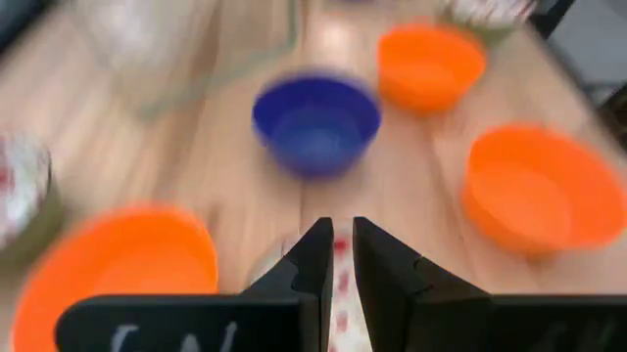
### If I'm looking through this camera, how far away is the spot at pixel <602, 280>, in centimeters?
Around 24.6 centimeters

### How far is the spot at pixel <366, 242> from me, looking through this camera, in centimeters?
Around 8.5 centimeters

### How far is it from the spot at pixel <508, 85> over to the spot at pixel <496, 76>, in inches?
Around 0.8 inches

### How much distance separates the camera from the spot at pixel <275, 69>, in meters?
Around 0.391 meters

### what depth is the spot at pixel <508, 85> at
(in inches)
Around 15.0 inches

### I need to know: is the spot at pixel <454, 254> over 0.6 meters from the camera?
No

